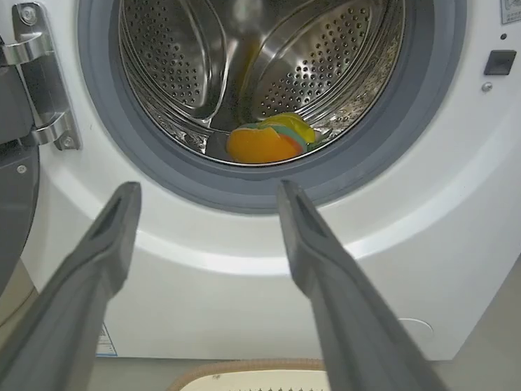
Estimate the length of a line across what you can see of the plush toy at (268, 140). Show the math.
Real span: about 15.9 cm
Edge pixels: (228, 153), (311, 127)
Apparent span = sqrt((311 - 228)^2 + (153 - 127)^2) = 87 px
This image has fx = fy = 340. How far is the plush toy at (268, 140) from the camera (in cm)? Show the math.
Distance from the camera = focal length * real span / apparent span = 340 * 15.9 / 87 = 62.1 cm
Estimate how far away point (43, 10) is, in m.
0.292
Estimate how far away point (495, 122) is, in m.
0.323
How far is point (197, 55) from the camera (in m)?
0.661
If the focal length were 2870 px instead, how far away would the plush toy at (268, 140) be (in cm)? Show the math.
Distance from the camera = focal length * real span / apparent span = 2870 * 15.9 / 87 = 524.5 cm
